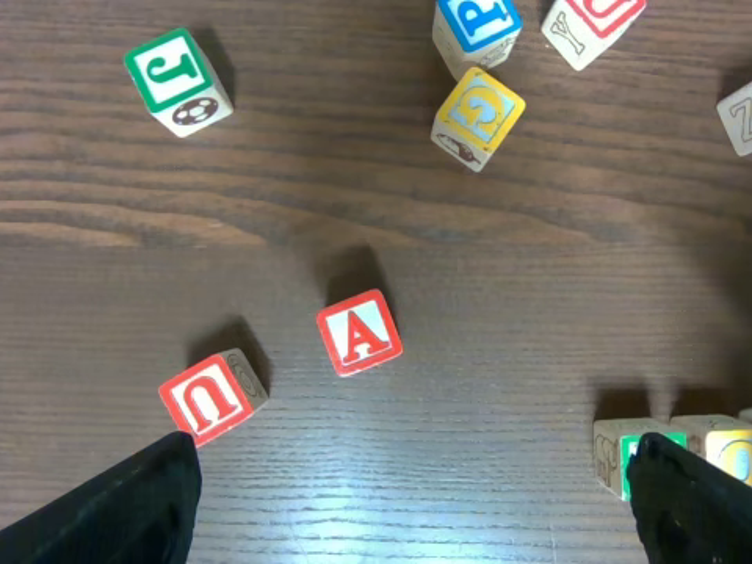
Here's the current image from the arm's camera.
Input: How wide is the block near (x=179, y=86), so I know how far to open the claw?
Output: Somewhere near 3.2 centimetres.
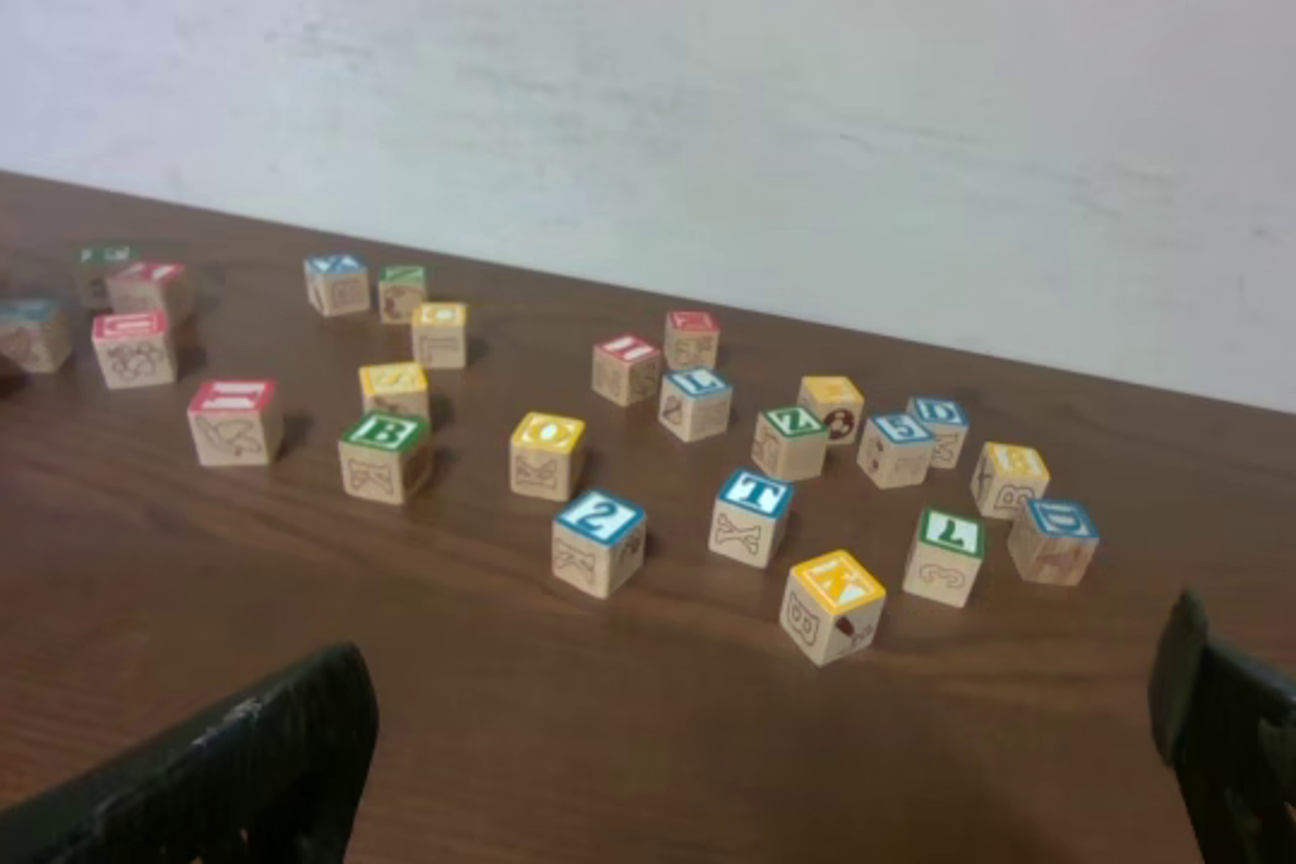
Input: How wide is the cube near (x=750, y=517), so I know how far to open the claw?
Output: Somewhere near 3.1 centimetres.
